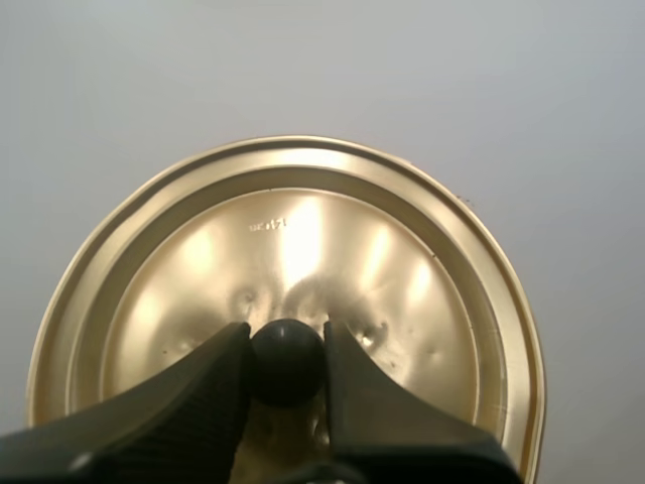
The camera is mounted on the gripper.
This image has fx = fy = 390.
**Looking at this photo, what's the depth of pixel x=447, y=37 in cm? No need to be exact.**
35 cm

**What's the 3D distance pixel x=529, y=193 to pixel x=400, y=77 in cm? No need to be exact.**
16 cm

**need distance pixel x=80, y=80 to pixel x=301, y=73
In cm, please. No need to be exact.**
20 cm

